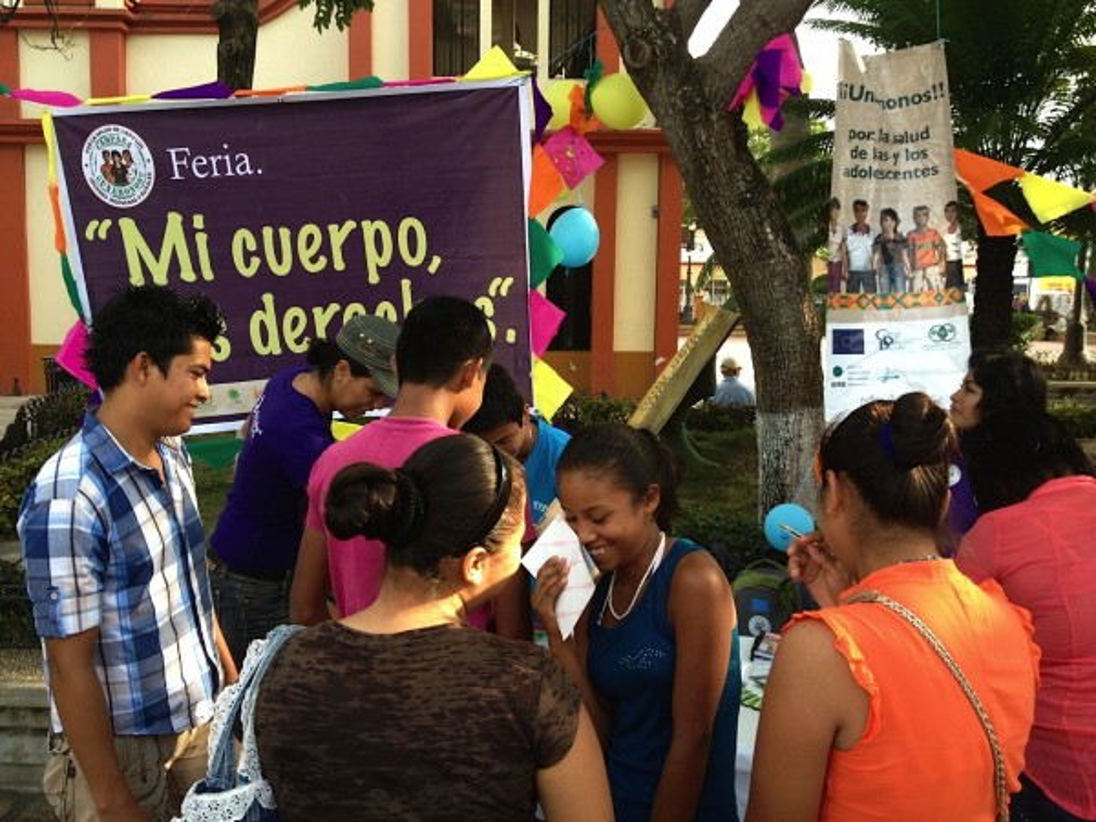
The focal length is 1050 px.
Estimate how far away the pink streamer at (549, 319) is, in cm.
455.5
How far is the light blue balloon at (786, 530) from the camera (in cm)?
418.4
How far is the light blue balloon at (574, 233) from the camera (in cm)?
499.6
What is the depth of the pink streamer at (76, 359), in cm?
417.6
